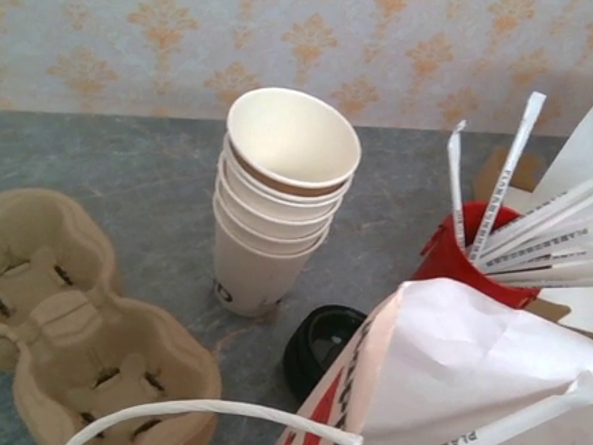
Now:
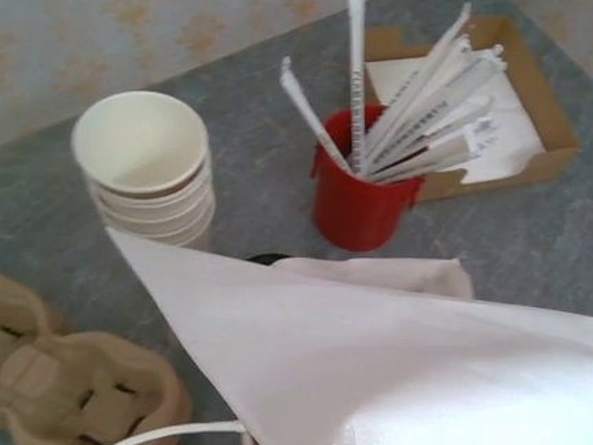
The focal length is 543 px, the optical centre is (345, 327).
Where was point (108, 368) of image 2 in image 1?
[147, 352]
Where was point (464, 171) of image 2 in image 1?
[568, 309]
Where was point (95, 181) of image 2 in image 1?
[231, 148]
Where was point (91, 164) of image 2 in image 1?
[237, 133]
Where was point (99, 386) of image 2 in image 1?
[128, 369]
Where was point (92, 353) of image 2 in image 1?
[141, 327]
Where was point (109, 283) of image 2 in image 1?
[176, 276]
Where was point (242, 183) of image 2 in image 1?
[343, 238]
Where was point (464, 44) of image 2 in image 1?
out of view
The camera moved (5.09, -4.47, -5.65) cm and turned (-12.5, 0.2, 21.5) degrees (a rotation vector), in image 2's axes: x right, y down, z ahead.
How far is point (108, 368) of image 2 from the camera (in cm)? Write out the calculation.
In image 1: (147, 352)
Lens distortion: small
Corrected for the turn = (147, 352) rotated by (12.5, -0.2, -21.5) degrees = (146, 307)
Disparity in y = 307 - 368 = -61 px
Pixels from centre = 307 - 327 = -20 px
Depth = (focal length * move down - pixels from centre * move ahead) / disparity = (543 * (-4.47) - (-20) * (-5.65)) / (-61) = (-2427.21 - 113) / (-61) = -2540.21 / (-61) = 41.6 cm
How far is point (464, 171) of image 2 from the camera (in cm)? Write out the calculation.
In image 1: (568, 309)
Lens distortion: small
Corrected for the turn = (568, 309) rotated by (12.5, -0.2, -21.5) degrees = (531, 105)
Disparity in x = 531 - 464 = 67 px
Pixels from centre = 531 - 345 = 186 px
Depth = (focal length * move right - pixels from centre * move ahead) / disparity = (543 * 5.09 - 186 * (-5.65)) / 67 = (2763.87 - (-1050.9)) / 67 = 3814.77 / 67 = 56.9 cm
